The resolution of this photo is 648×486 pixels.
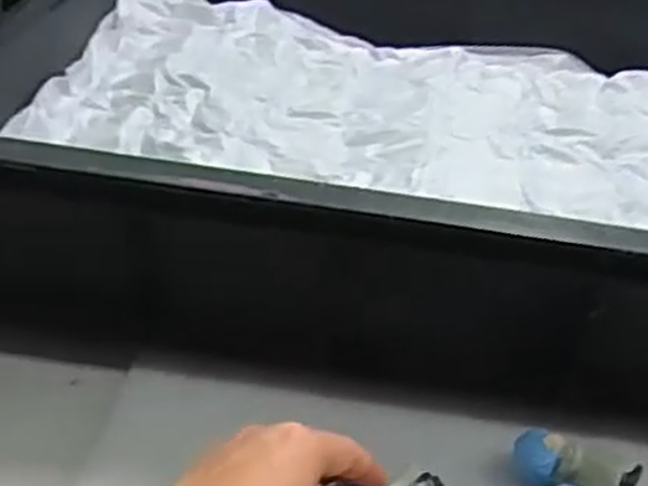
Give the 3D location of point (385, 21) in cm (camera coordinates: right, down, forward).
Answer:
(5.4, -18.8, 77.3)

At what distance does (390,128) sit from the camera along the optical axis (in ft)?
2.026

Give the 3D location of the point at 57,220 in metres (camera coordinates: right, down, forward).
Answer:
(-0.131, -0.011, 0.462)

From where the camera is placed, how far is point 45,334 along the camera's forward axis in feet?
1.656

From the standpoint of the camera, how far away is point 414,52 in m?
0.724

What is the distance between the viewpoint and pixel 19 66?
57.2 cm

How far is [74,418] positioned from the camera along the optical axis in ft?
1.565

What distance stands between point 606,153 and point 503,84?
0.366 ft

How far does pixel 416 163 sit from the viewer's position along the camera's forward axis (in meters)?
0.570

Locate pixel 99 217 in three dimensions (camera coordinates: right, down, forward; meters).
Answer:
(-0.109, -0.012, 0.456)

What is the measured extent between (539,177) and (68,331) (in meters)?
0.305

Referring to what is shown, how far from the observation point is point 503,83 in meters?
0.693

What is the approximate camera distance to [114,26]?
68.6 centimetres

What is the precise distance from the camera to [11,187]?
45.4 cm

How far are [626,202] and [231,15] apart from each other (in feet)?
1.162
